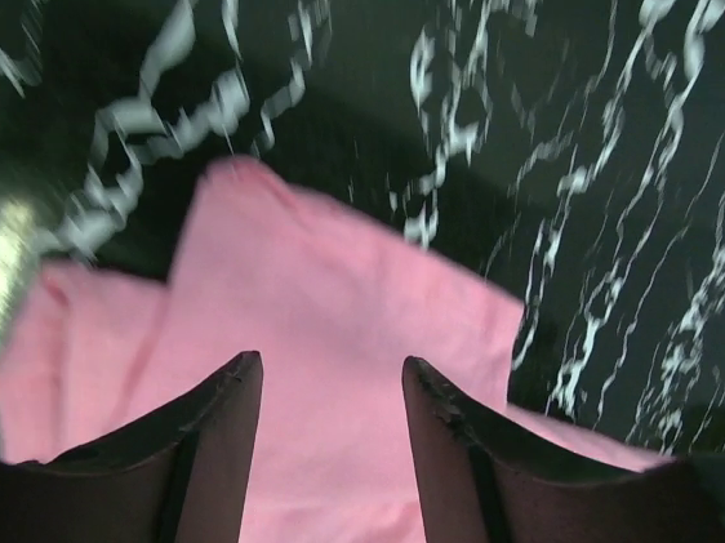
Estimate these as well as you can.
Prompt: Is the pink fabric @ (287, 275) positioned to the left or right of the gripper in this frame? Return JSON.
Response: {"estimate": "left"}

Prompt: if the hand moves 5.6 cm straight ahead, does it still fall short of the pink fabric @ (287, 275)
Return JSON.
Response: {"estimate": true}

